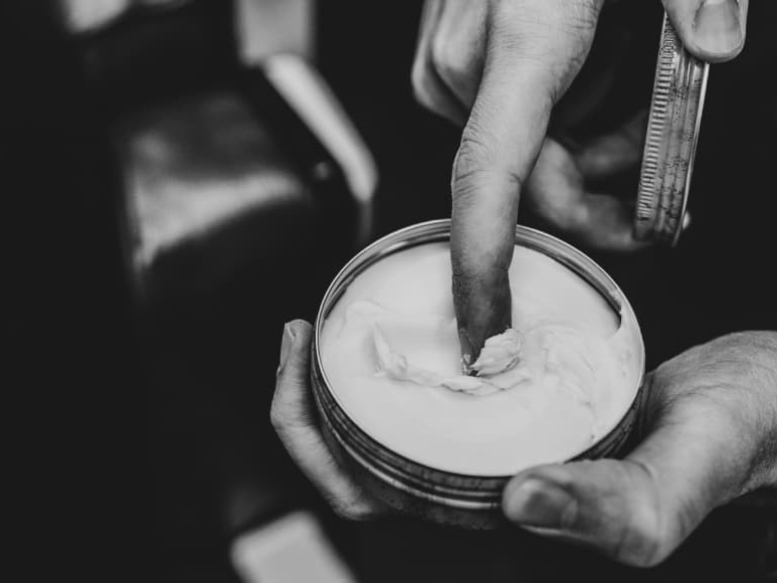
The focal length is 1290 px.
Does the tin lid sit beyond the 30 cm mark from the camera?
yes

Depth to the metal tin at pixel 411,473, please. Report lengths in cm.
35.6 cm

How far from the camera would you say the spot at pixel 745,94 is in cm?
53.1 cm

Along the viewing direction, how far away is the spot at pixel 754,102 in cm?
52.8 cm

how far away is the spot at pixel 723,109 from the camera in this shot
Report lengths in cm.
54.5 cm

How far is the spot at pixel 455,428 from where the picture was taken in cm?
37.8 cm

